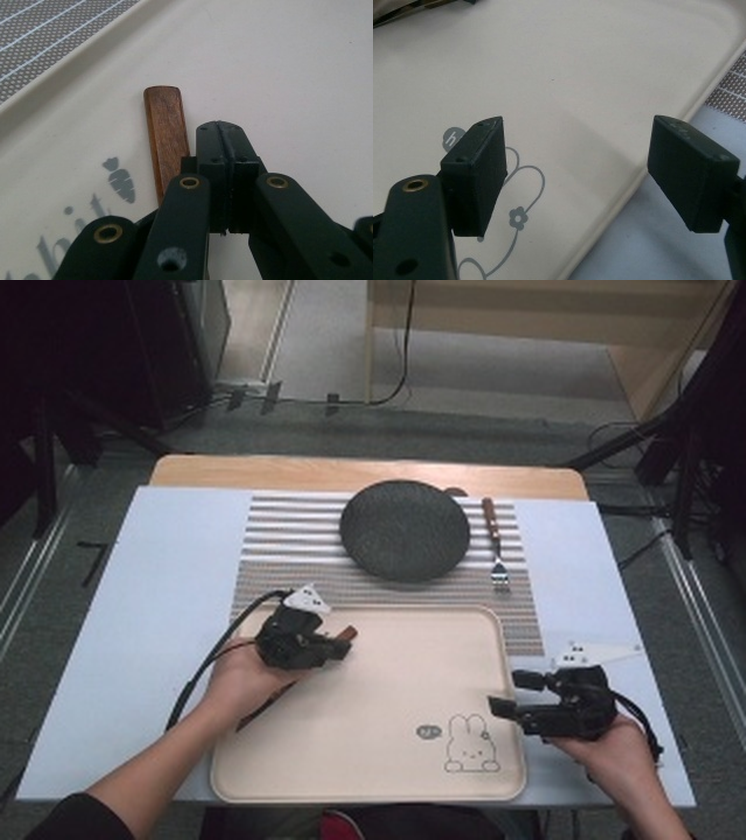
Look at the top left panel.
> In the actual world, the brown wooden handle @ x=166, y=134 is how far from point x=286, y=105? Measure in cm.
Best guess: 7 cm.
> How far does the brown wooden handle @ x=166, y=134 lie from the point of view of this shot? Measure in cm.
11 cm from the camera.
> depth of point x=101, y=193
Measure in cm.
That's 10 cm.
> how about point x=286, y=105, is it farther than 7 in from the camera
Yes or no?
No.
